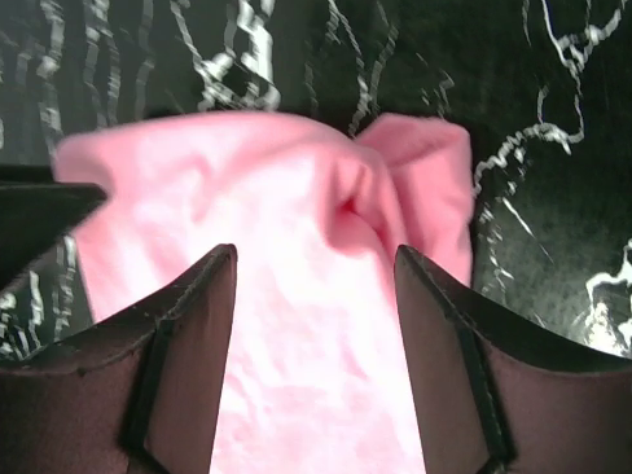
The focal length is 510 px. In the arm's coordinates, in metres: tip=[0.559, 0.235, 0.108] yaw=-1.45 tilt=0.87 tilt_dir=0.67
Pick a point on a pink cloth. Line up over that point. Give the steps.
Pink cloth: pixel (316, 205)
Going straight down, the gripper lands at: (399, 217)
Error right in the picture ≈ -0.025 m
Error up in the picture ≈ 0.006 m
Picture right, in the arm's axes = (cos(yaw), sin(yaw)) = (cos(-1.45), sin(-1.45)) = (0.121, -0.993)
Picture up, in the arm's axes = (-sin(yaw), cos(yaw)) = (0.993, 0.121)
Move = error right · picture right + error up · picture up = -0.025 · (0.121, -0.993) + 0.006 · (0.993, 0.121) = (0.003, 0.026) m
Goal = tip + move = (0.559, 0.235) + (0.003, 0.026) = (0.562, 0.261) m
Distance to move = √(0.003² + 0.026²) = 0.026 m
Already lined up (within 0.02 m)? 0.026 ≥ 0.02, so no
